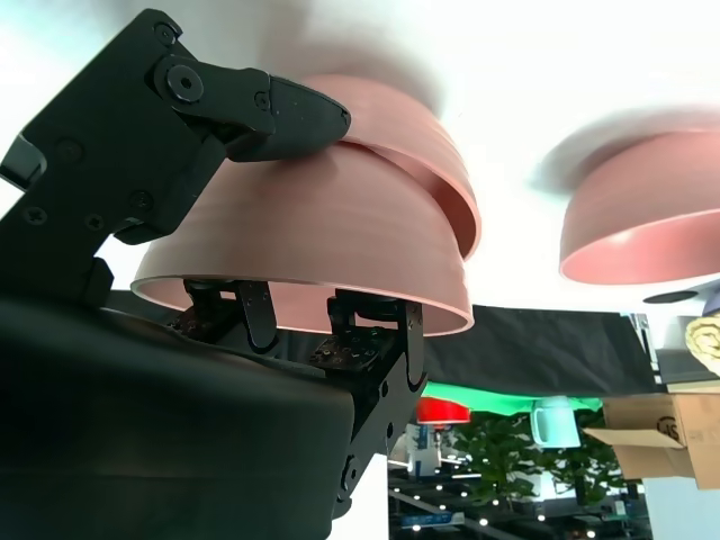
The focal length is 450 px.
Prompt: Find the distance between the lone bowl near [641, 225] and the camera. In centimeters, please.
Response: 19.8 centimeters

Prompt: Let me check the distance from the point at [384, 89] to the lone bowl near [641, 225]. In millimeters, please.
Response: 131 millimeters

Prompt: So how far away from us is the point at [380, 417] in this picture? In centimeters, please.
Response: 11.4 centimeters

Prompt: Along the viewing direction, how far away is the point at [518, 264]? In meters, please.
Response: 0.441 meters

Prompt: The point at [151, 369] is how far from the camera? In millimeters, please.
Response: 63 millimeters

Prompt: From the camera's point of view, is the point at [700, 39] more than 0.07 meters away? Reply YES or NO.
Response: YES

